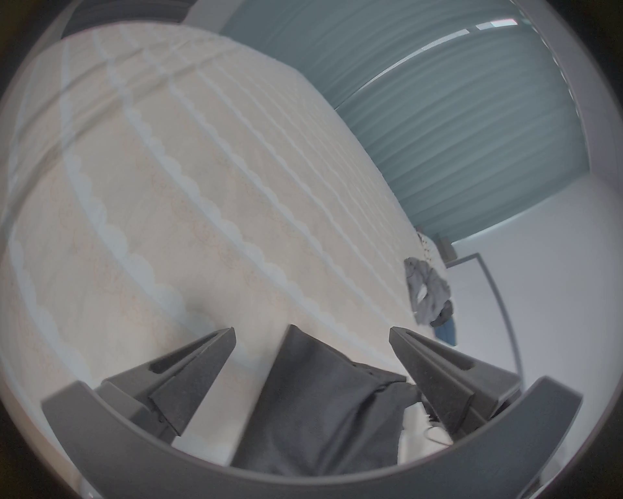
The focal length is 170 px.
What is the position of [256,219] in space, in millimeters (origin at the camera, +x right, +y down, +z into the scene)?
(-56, -32, 170)

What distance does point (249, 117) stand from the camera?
0.718ft

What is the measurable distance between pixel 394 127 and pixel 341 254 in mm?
1408

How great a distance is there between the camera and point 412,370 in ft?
0.209

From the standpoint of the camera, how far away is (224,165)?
0.528 feet

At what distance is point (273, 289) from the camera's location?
15.5cm

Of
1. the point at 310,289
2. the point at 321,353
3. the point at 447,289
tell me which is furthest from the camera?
the point at 447,289

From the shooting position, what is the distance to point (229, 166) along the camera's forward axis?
165mm

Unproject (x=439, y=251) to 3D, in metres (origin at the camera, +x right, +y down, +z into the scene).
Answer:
(1.281, 0.010, 1.413)

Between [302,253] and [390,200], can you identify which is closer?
[302,253]

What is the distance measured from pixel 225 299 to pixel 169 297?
0.136 feet

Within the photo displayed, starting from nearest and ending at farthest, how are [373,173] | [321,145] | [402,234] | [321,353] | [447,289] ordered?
[321,353], [321,145], [447,289], [402,234], [373,173]

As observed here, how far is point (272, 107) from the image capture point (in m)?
0.287

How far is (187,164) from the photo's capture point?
12.9cm

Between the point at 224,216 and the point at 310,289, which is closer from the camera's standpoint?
the point at 224,216

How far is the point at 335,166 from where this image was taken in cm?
39.5

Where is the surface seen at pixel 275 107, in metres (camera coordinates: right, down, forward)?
(-0.075, -0.311, 0.296)

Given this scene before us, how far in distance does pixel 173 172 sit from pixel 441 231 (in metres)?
1.985

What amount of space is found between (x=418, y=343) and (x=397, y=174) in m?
1.580

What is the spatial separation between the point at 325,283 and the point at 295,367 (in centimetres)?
10.8

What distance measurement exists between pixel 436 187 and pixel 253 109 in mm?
1600

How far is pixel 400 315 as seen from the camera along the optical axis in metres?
0.357

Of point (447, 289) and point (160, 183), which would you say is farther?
point (447, 289)
